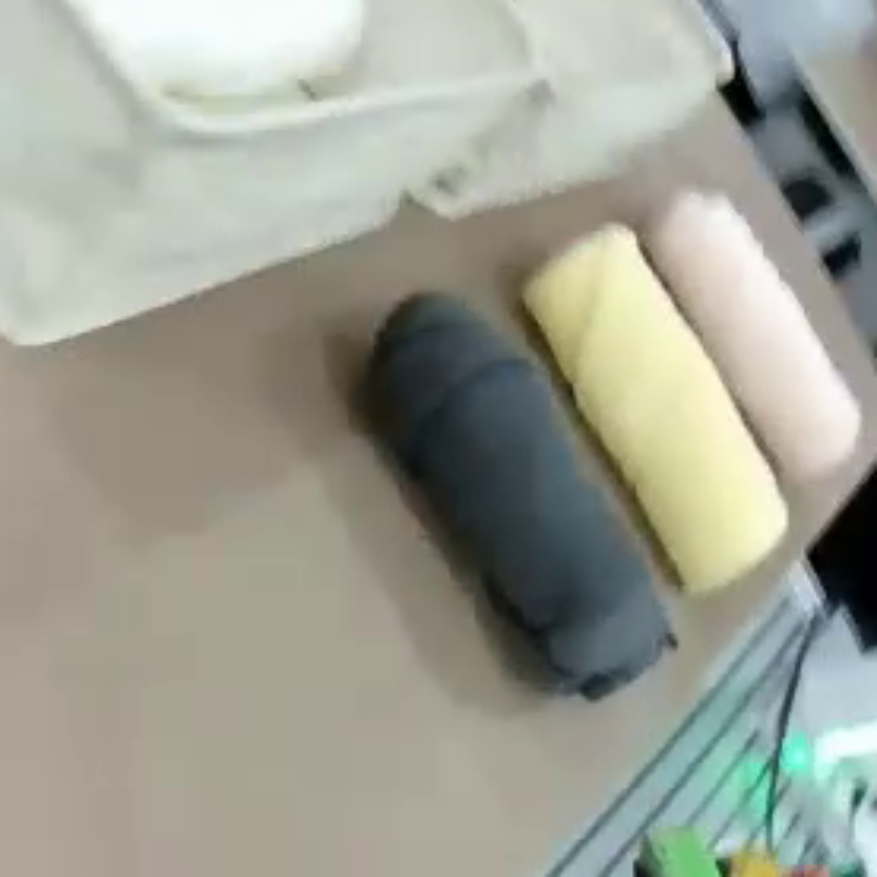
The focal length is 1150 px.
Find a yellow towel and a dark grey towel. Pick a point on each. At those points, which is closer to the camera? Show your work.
Yellow towel: at (660, 410), depth ≈ 63.8 cm
Dark grey towel: at (470, 416), depth ≈ 52.2 cm
Compare the depths: 52.2 < 63.8
Closer: dark grey towel
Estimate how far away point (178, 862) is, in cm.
41.9
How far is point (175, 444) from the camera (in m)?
0.487
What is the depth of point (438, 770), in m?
0.511
